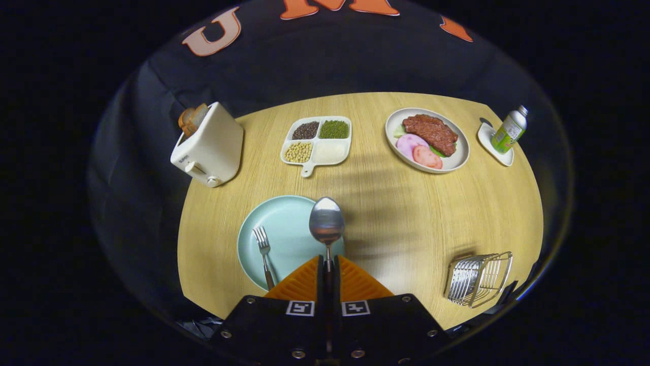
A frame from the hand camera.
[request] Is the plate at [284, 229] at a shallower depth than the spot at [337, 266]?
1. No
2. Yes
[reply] 1
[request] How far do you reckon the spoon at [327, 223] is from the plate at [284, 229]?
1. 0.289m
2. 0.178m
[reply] 2
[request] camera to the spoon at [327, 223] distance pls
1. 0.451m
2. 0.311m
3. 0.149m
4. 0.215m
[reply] 3
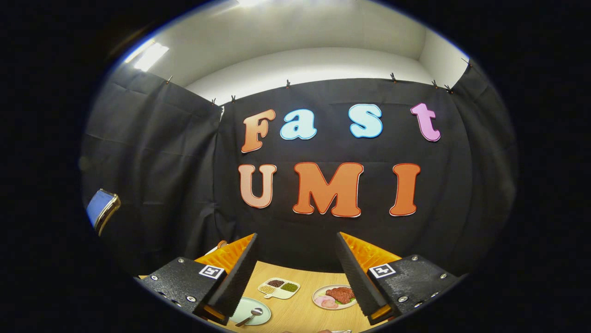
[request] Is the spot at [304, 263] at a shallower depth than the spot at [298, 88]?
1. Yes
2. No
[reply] 1
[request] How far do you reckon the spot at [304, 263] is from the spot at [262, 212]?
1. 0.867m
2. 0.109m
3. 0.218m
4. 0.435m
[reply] 4
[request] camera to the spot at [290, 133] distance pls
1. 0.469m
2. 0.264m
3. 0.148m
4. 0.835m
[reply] 4
